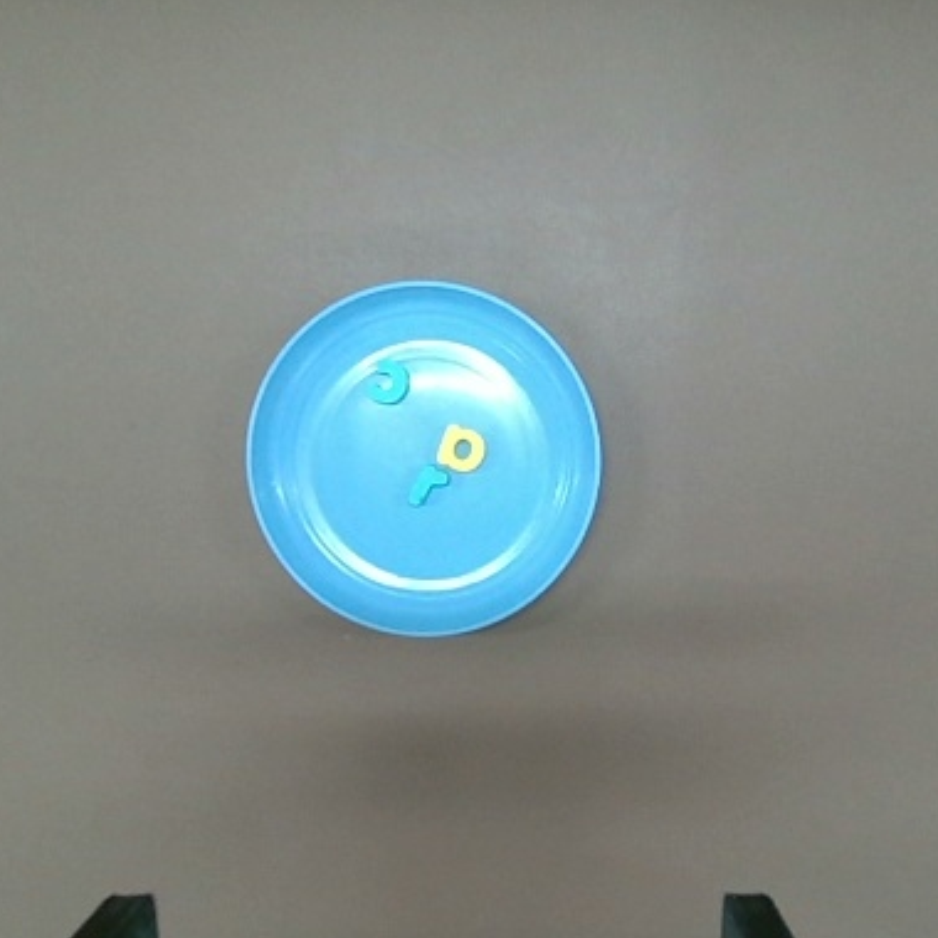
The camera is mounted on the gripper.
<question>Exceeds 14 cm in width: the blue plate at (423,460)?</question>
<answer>yes</answer>
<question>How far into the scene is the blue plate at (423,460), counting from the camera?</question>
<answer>55.2 cm</answer>
